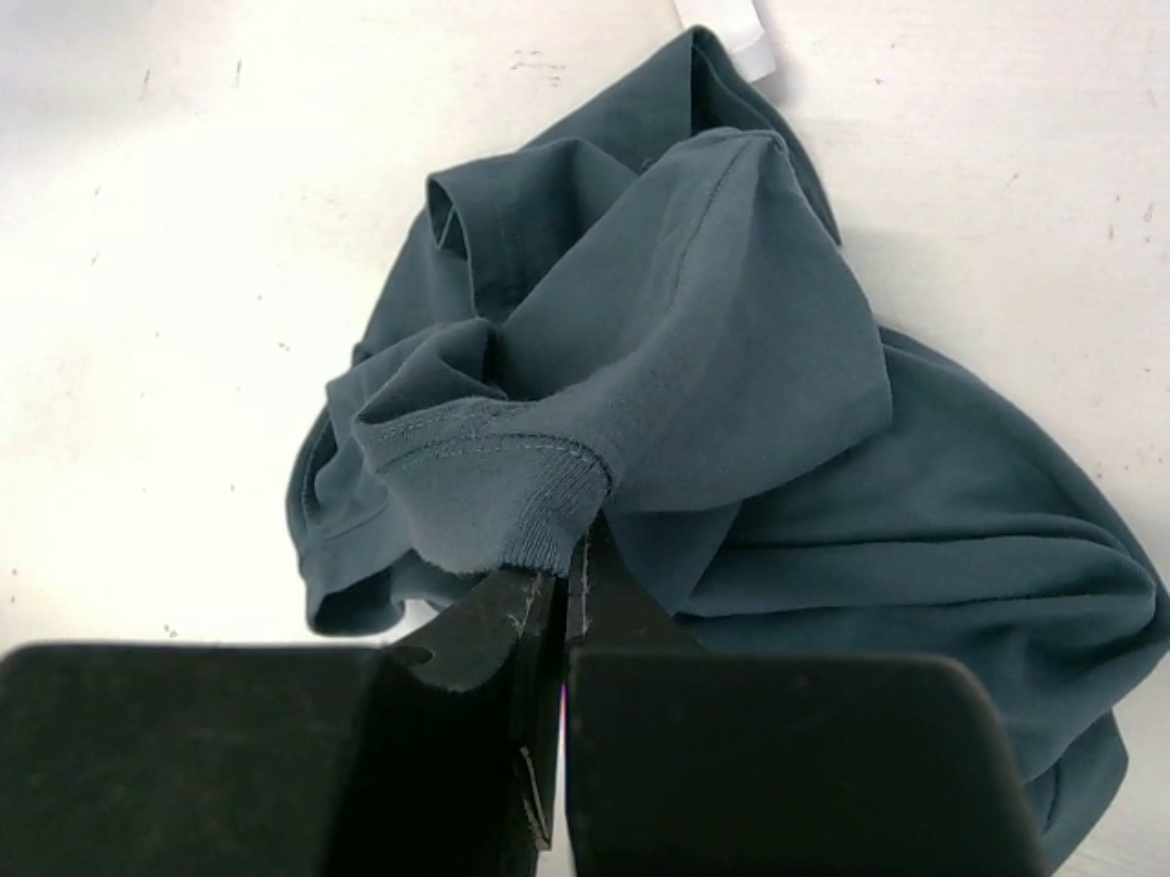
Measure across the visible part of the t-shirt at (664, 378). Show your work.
Actual span ~ 27.4 cm
Endpoints: (382, 289), (1125, 524)
Span in the image = sqrt((1125 - 382)**2 + (524 - 289)**2) = 779 px
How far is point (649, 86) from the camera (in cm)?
26.9
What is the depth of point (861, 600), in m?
0.208
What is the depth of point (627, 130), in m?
0.272
